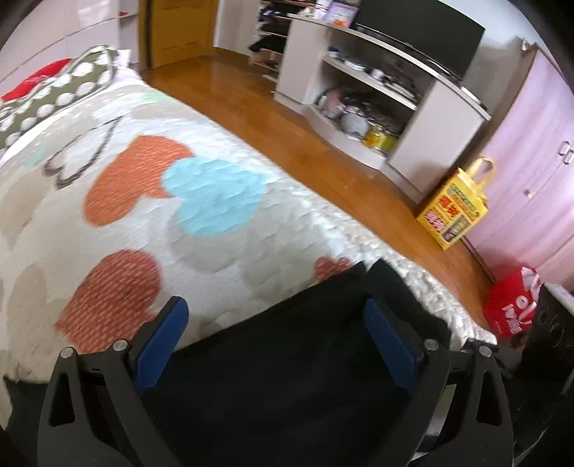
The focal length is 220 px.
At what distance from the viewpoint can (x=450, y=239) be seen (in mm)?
866

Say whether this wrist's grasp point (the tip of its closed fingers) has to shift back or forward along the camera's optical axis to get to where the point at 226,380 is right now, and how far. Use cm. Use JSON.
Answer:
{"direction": "back", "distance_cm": 3.4}

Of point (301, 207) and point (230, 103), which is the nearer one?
point (301, 207)

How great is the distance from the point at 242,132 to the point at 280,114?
0.352 meters

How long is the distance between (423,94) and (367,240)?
1146 mm

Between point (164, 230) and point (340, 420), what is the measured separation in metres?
0.175

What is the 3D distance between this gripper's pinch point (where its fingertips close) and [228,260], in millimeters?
43

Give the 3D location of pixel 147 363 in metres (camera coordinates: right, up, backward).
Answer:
(-0.047, -0.047, -0.061)

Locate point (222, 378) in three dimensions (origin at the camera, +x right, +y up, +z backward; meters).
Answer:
(-0.028, -0.076, -0.097)

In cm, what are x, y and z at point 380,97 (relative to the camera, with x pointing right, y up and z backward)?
(65.7, 85.6, -107.2)

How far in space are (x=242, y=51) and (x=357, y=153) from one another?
1959mm

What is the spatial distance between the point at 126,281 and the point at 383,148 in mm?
1281

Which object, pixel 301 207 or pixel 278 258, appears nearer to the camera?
pixel 278 258

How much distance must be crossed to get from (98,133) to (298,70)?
1.321 metres

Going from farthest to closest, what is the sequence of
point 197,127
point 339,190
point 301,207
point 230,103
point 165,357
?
1. point 230,103
2. point 339,190
3. point 197,127
4. point 301,207
5. point 165,357

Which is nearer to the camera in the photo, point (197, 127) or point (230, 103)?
point (197, 127)

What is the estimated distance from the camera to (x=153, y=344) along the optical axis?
6.9cm

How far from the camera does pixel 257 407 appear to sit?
0.092 meters

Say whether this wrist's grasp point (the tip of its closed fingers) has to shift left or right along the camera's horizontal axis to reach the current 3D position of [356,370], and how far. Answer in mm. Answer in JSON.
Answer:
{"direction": "right", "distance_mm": 48}

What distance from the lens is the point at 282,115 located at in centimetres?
129.3

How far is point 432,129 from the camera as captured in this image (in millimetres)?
758

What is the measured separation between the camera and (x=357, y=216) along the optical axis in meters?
0.931

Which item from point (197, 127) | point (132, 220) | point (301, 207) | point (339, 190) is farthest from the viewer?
point (339, 190)

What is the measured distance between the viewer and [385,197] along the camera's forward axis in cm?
103.9

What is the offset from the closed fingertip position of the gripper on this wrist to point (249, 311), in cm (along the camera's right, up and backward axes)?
(-1.7, -1.6, -0.7)

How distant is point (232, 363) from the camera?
0.102m

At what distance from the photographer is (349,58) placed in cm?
93.3
